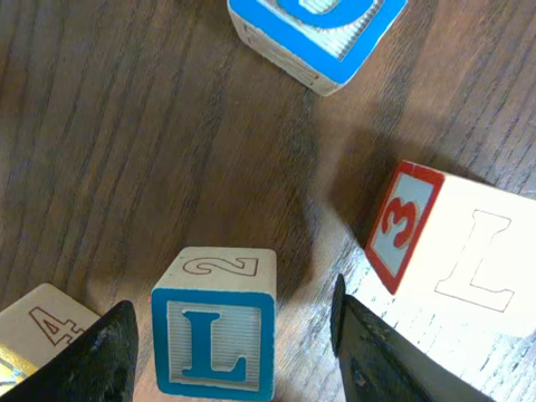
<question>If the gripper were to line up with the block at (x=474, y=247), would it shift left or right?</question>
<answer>right</answer>
